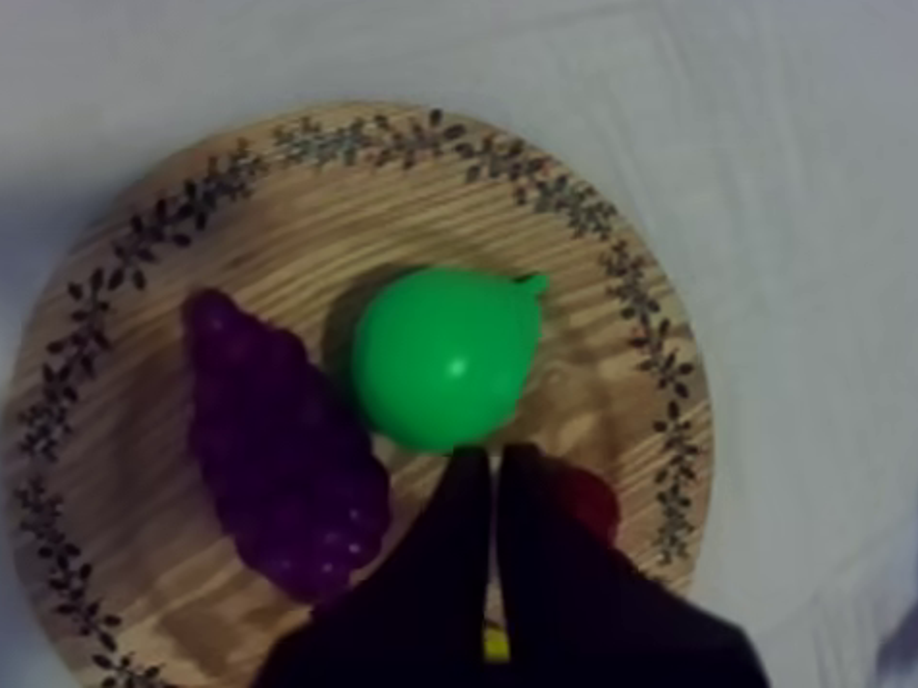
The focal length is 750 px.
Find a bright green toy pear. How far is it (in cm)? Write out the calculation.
Location: (444, 355)
Opposite edges: (438, 451), (452, 269)
Size in the image = sqrt((452 - 438)^2 + (451 - 269)^2) = 183 px
Real size ≈ 7.0 cm
Distance from the camera = focal length * real size / size in the image = 750 * 7.0 / 183 = 28.7 cm
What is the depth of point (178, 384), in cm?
28.9
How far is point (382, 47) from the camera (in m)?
0.326
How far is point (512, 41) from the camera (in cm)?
34.5
